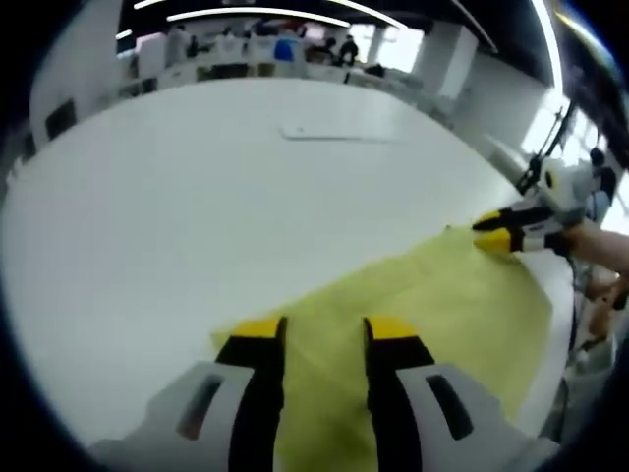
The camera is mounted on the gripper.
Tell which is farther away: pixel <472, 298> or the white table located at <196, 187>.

The white table located at <196, 187>

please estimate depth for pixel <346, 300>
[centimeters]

About 13.8 cm

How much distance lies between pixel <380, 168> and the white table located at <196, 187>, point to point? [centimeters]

About 23.5 cm

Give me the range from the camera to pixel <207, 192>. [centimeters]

About 18.1 cm

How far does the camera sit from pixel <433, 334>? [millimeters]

About 126 mm

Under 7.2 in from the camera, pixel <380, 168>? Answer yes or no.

No

